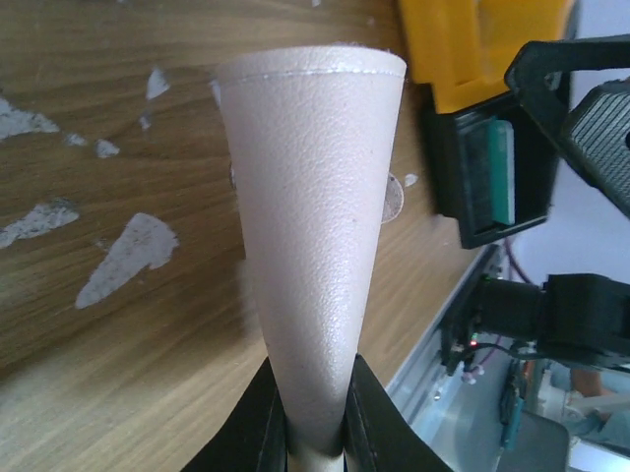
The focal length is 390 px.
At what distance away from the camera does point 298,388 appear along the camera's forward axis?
0.071 m

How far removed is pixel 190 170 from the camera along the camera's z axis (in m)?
0.125

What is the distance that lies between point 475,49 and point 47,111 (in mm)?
204

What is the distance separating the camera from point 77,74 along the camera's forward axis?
96 millimetres

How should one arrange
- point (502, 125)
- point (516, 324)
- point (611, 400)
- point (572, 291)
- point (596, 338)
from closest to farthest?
1. point (502, 125)
2. point (596, 338)
3. point (572, 291)
4. point (516, 324)
5. point (611, 400)

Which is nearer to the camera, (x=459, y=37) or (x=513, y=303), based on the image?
(x=459, y=37)

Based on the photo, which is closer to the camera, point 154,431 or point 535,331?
point 154,431

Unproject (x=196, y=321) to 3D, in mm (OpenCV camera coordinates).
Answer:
(-41, 28, 135)

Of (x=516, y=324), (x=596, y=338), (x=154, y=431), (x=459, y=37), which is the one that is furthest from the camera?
(x=516, y=324)

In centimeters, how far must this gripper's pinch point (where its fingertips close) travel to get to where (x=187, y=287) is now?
5.9

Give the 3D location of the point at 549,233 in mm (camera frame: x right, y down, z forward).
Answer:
(405, -11, 657)

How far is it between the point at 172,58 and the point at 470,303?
0.383 m

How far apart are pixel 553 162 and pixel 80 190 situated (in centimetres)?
29.5

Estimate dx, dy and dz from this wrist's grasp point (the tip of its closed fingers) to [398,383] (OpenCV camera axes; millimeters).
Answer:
(65, 77, 203)

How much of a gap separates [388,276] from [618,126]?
0.167 meters

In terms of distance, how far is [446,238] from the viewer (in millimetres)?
351

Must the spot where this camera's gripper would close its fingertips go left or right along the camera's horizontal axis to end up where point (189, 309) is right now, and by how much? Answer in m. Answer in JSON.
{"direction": "left", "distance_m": 0.043}

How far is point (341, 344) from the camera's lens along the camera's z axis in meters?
0.063

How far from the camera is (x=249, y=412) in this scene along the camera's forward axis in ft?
0.214

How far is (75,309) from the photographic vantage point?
0.335 ft

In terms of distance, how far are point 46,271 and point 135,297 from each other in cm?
2.6

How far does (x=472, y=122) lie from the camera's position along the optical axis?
0.235 meters

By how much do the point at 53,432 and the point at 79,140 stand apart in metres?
0.077

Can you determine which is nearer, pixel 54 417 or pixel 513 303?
pixel 54 417

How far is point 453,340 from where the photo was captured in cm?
37.8

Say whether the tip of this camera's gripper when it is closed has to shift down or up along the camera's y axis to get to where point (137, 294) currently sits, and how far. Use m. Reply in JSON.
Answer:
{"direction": "up", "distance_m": 0.018}

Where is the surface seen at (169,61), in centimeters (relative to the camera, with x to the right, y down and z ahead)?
(-4.3, -5.4, 11.5)
